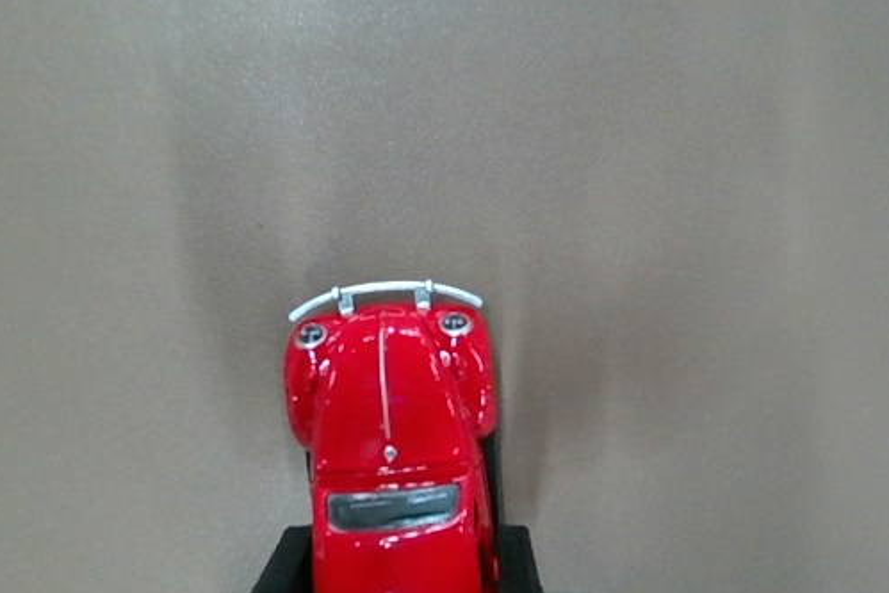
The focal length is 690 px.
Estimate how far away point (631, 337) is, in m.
0.165
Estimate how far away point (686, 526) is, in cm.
17.1
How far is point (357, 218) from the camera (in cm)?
16.0
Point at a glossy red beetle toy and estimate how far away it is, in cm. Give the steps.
Position in the image: (387, 374)
Opposite edges: (313, 510), (489, 495)
Size in the image = sqrt((489 - 313)^2 + (510 - 495)^2) = 177 px
Real size: about 3.5 cm
Depth = focal length * real size / size in the image = 690 * 3.5 / 177 = 13.6 cm
